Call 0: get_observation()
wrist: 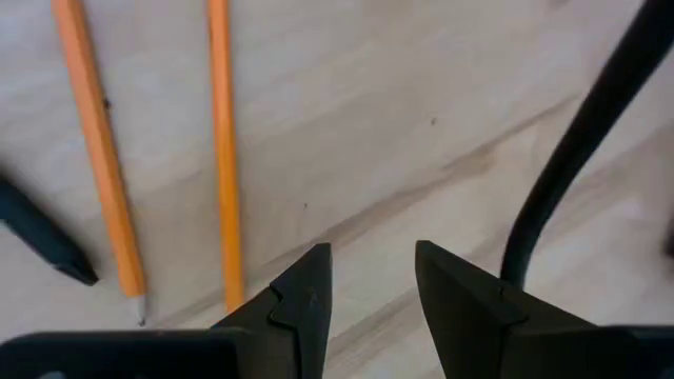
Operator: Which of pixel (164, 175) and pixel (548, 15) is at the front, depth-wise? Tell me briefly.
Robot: Going with pixel (164, 175).
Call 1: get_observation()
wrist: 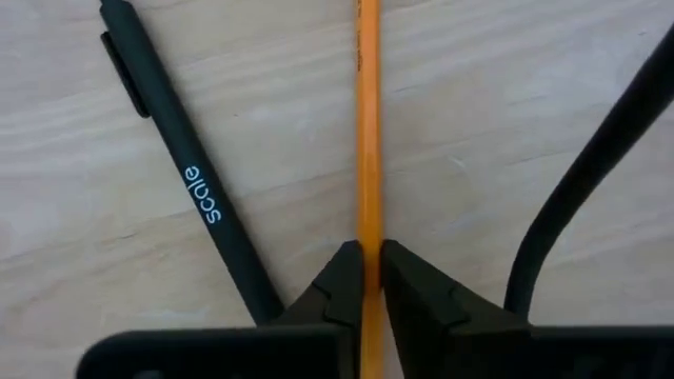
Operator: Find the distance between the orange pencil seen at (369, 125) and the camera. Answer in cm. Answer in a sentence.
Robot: It's 9.5 centimetres away.
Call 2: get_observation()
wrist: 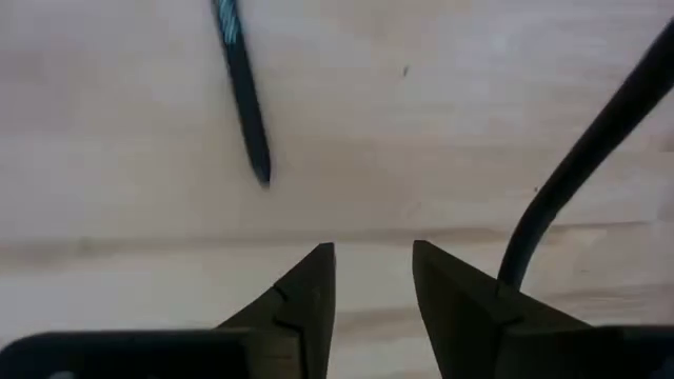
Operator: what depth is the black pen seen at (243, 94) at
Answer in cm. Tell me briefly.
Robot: Depth: 15.1 centimetres.
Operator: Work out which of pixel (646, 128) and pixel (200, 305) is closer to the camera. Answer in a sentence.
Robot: Pixel (200, 305) is closest.
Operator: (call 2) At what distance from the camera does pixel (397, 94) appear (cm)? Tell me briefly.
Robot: Looks like 16.8 centimetres.
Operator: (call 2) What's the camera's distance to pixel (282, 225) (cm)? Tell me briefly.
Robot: 17.3 centimetres.
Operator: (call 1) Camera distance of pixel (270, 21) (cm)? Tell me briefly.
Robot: 9.6 centimetres from the camera.
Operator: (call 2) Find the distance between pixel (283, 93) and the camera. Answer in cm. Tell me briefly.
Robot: About 15.6 centimetres.
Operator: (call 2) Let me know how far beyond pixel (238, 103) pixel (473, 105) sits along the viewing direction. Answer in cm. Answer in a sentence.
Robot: Pixel (473, 105) is farther by 2.6 centimetres.
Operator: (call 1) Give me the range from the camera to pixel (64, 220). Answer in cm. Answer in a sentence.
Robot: I'd estimate 9.8 centimetres.
